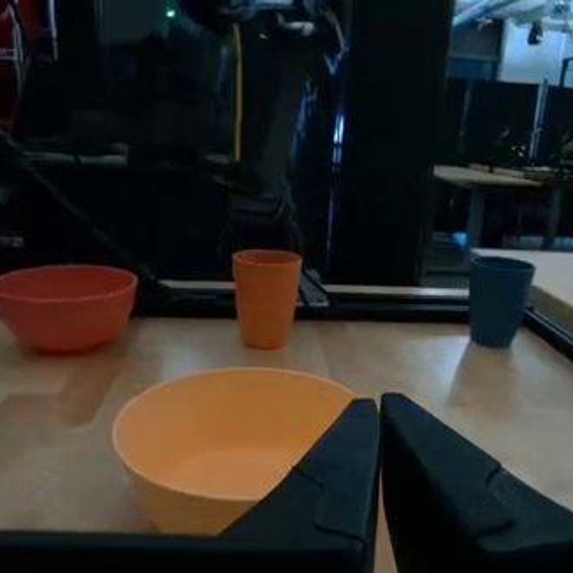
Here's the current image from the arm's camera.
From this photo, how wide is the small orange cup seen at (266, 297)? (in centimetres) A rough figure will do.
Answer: ~7 cm
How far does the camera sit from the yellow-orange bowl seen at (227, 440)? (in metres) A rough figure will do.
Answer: ~0.43 m
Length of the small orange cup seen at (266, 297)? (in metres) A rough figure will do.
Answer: ~0.12 m
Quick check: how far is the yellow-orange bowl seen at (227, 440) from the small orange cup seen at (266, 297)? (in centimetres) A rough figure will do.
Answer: ~23 cm
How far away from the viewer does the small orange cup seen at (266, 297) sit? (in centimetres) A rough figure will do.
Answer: ~64 cm
